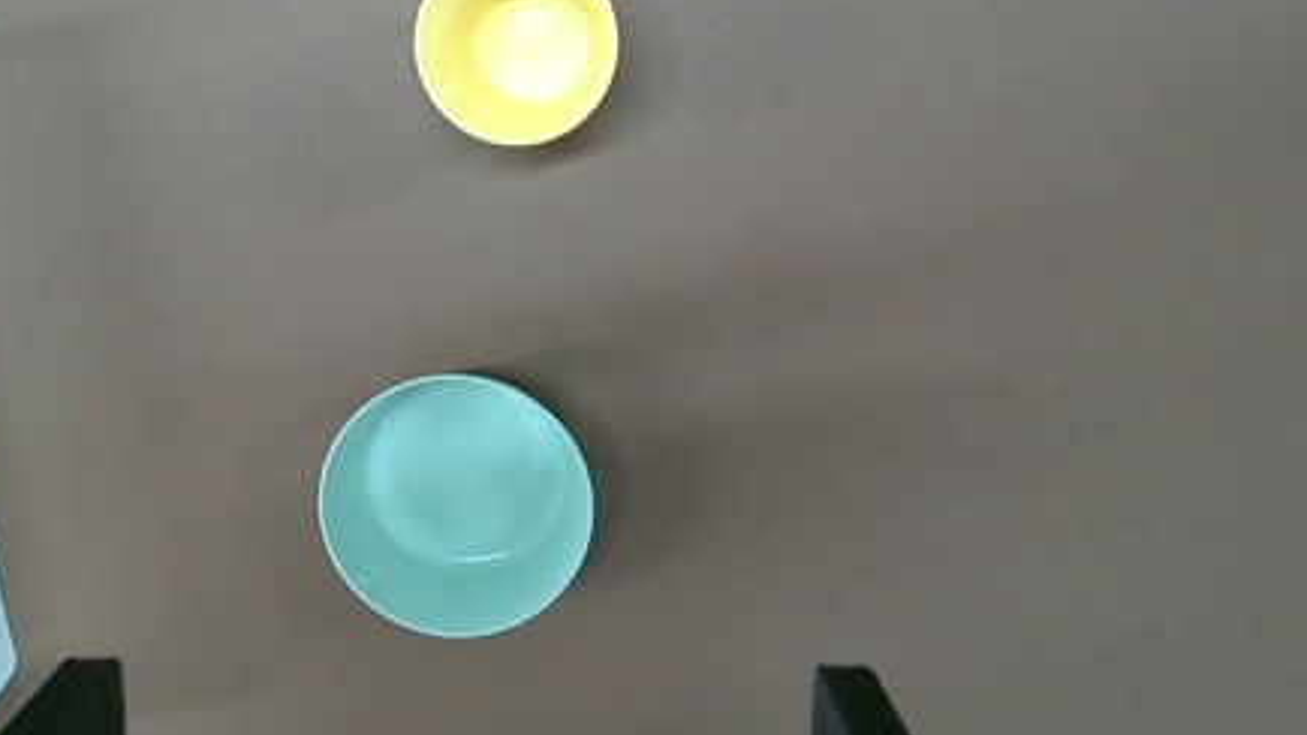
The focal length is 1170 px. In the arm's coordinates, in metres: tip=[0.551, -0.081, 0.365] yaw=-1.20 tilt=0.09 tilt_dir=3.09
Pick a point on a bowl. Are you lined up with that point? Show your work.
Bowl: at (456, 486)
Going straight down, the gripper lands at: (557, 237)
Error right in the image: about -0.049 m
Error up in the image: about -0.117 m
Image right, in the arm's axes = (cos(yaw), sin(yaw)) = (cos(-1.20), sin(-1.20)) = (0.362, -0.932)
Image up, in the arm's axes = (-sin(yaw), cos(yaw)) = (0.932, 0.362)
Move = error right * image right + error up * image up = -0.049 * (0.362, -0.932) + (-0.117) * (0.932, 0.362) = (-0.127, 0.003) m
New position = tip + move = (0.551, -0.081) + (-0.127, 0.003) = (0.424, -0.078) m
Distance to move = sqrt((-0.127)^2 + 0.003^2) = 0.127 m
Lined up (within 0.02 m)? 0.127 >= 0.02, so no
